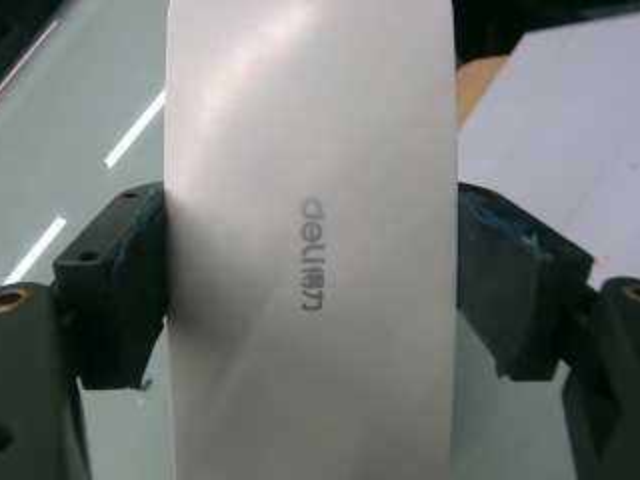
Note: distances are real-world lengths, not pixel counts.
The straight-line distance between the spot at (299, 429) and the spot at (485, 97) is 41.3 centimetres.
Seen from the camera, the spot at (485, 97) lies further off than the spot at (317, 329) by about 33.2 centimetres.
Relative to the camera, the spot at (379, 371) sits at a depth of 10.4 centimetres.
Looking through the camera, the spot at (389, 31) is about 10.2 centimetres away.
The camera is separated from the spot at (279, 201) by 10.1 centimetres.
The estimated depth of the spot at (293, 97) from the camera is 10.1 centimetres.
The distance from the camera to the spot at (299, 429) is 10.4 centimetres.
